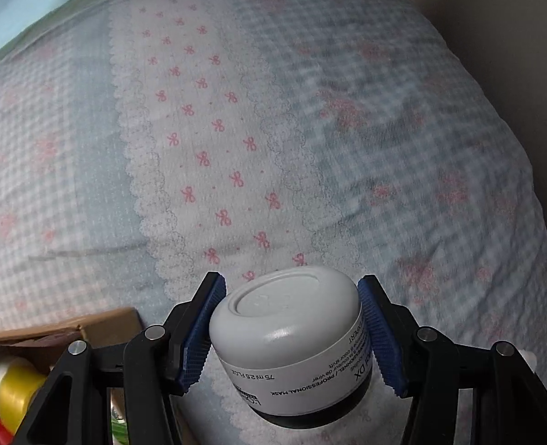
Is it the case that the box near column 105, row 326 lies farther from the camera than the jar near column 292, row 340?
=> yep
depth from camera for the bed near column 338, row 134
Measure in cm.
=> 27.6 cm
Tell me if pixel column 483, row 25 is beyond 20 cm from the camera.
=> yep
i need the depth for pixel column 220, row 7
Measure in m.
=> 0.299 m
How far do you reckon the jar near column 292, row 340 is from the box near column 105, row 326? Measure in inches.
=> 6.7 in
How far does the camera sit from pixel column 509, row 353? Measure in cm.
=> 5.2 cm
